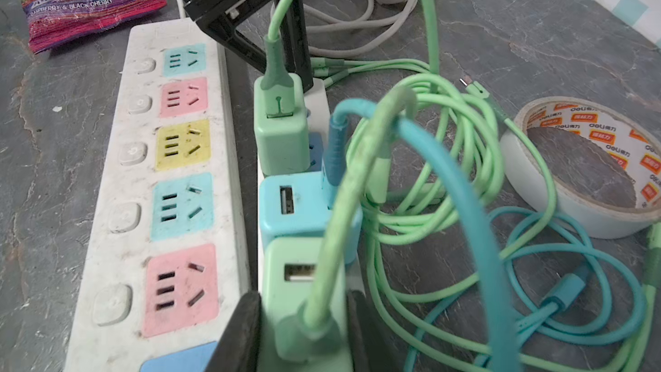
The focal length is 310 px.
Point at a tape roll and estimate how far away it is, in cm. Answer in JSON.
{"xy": [582, 117], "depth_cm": 22.2}
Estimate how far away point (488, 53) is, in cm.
29.2
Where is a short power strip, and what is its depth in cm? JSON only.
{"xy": [164, 280], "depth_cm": 14.9}
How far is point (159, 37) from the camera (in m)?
0.269
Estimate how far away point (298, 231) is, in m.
0.115
